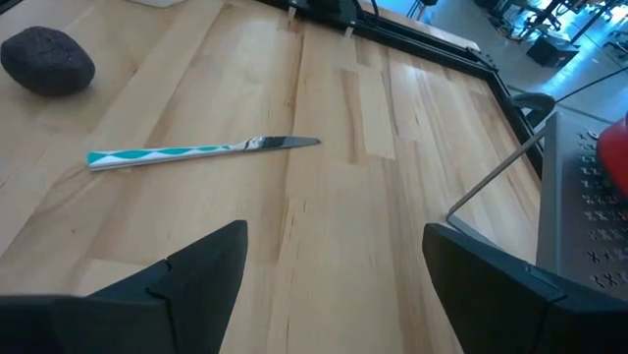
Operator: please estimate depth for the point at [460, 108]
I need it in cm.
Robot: about 53.9 cm
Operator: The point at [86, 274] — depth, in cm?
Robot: about 21.8 cm
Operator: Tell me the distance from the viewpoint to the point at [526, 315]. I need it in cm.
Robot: about 6.3 cm
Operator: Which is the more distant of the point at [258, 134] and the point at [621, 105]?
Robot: the point at [621, 105]
